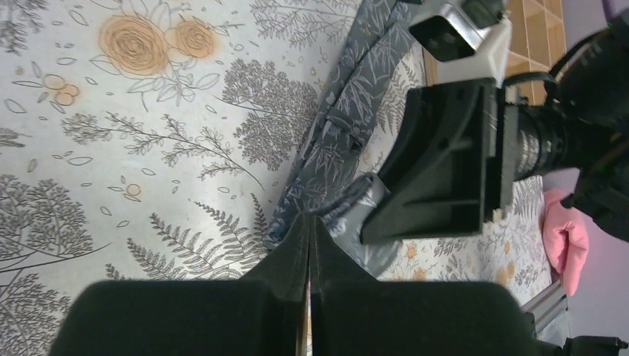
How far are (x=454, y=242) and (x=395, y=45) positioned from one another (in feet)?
0.856

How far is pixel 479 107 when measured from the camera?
7.62 inches

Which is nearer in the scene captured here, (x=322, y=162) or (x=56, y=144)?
(x=56, y=144)

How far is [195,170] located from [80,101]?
7.6 centimetres

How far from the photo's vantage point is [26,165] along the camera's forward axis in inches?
6.58

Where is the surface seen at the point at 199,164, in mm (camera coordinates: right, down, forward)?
(-82, -12, 224)

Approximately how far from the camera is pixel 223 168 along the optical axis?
0.768 feet

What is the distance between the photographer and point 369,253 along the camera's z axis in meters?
0.210

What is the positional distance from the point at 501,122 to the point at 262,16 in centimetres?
20.0

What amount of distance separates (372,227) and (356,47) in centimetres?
20.5

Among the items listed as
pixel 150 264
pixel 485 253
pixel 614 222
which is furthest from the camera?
pixel 485 253

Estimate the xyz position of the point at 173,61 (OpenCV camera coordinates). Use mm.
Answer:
(-98, -82, 217)

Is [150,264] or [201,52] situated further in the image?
[201,52]

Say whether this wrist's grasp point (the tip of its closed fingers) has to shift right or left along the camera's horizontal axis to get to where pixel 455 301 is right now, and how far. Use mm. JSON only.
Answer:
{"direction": "right", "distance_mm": 16}

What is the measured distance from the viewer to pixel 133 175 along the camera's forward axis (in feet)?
0.649

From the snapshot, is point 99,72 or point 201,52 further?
point 201,52

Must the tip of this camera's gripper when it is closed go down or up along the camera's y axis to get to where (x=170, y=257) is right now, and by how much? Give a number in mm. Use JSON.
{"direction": "down", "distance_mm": 31}

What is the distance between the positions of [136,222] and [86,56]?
103 millimetres

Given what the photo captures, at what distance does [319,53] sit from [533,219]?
0.550 m

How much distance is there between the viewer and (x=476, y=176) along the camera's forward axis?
0.203 meters

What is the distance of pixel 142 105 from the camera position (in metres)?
0.203

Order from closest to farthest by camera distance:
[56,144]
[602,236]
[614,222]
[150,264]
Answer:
1. [56,144]
2. [150,264]
3. [614,222]
4. [602,236]

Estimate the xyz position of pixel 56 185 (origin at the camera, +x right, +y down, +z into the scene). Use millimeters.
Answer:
(-144, 2, 174)

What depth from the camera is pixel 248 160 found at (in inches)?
9.72

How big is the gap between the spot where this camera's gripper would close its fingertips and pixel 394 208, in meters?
0.077

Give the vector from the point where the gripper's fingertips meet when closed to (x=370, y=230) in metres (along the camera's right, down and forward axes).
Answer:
(0.037, 0.013, 0.055)

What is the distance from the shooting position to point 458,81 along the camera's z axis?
7.89 inches
